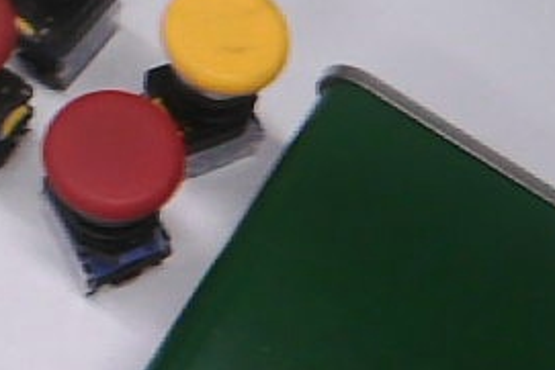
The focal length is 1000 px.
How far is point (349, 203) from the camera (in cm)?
28.6
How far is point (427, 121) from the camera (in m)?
0.300
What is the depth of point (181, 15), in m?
0.292
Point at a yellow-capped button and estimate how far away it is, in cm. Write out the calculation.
Pixel: (226, 31)
Endpoints: (164, 36), (287, 36)
Size in the image = 287 - 164 = 123 px
Physical size ≈ 3.6 cm
Depth = focal length × physical size / size in the image = 1000 × 3.6 / 123 = 29.3 cm
